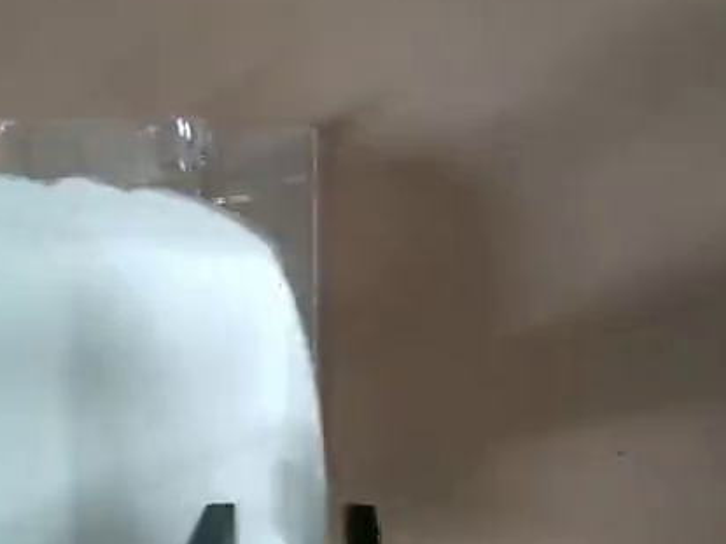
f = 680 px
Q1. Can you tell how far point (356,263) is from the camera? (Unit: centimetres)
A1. 24.9 centimetres

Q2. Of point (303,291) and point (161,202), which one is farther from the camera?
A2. point (303,291)

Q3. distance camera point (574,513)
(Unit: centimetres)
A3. 23.6 centimetres

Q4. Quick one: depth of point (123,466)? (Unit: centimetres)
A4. 17.4 centimetres

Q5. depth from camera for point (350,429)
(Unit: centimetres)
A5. 25.9 centimetres

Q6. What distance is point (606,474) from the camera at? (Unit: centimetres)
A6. 23.0 centimetres

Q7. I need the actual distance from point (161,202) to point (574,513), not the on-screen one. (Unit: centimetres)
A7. 17.7 centimetres

